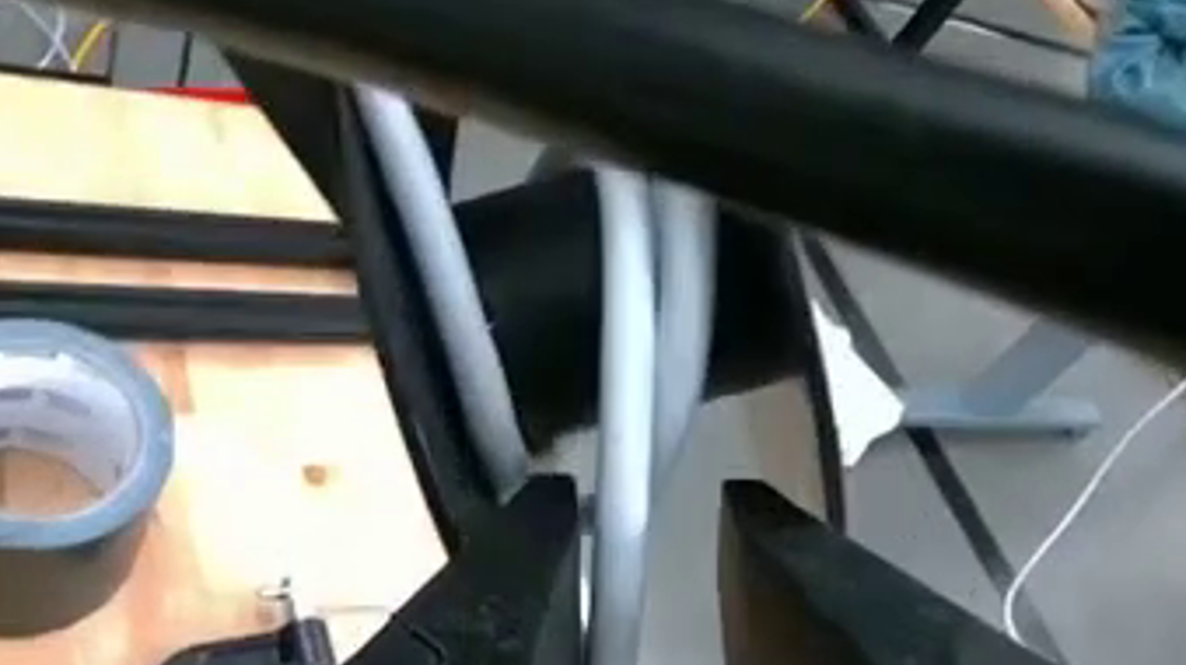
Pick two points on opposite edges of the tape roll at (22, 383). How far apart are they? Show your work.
Physical span ≈ 12.4 cm
Opposite edges: (22, 320), (22, 635)
Span in the image = 635 - 320 = 315 px
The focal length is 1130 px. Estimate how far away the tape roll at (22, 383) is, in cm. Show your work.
Depth = focal length * physical span / span in the image = 1130 * 12.4 / 315 = 44.5 cm
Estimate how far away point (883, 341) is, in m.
2.281
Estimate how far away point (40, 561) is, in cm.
41.0
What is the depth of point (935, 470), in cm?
209.4
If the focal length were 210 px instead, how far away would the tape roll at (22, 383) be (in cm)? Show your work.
Depth = focal length * physical span / span in the image = 210 * 12.4 / 315 = 8.3 cm
